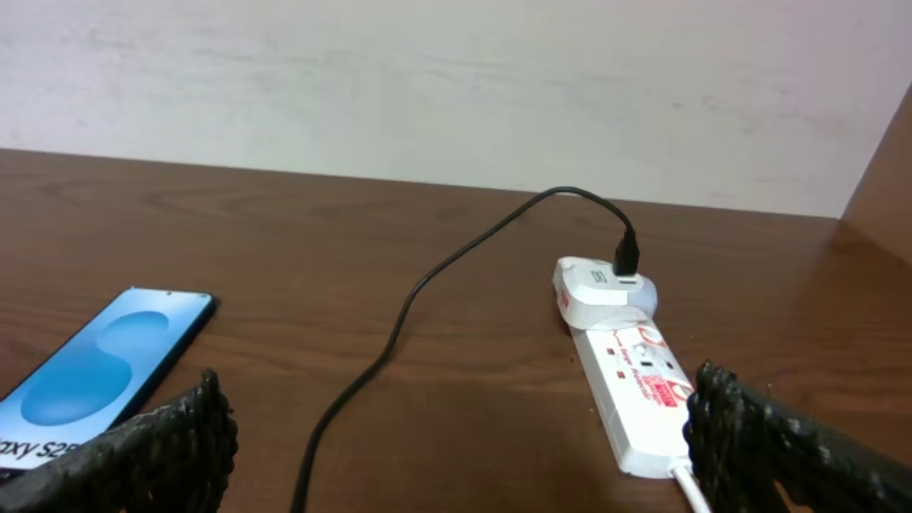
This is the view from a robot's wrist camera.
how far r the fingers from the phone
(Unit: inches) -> 12.0
